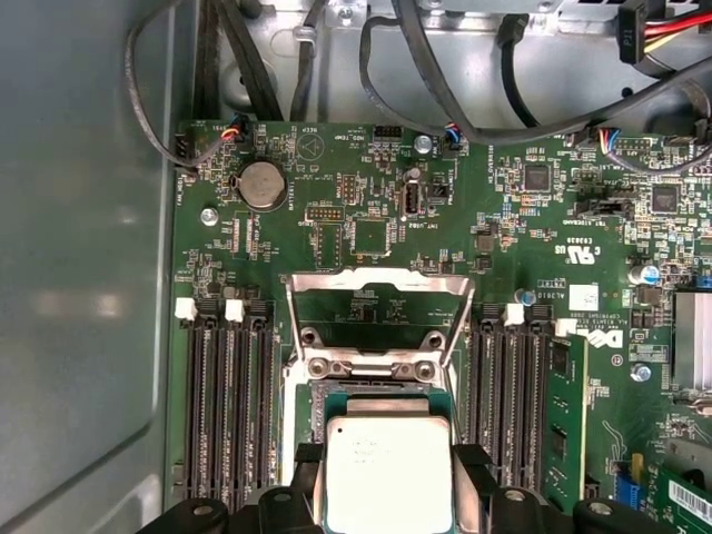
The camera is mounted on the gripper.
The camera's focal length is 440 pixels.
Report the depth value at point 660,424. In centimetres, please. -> 19.5
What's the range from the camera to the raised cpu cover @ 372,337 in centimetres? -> 19.6
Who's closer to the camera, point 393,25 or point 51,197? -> point 51,197
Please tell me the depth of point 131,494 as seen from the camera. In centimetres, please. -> 17.1
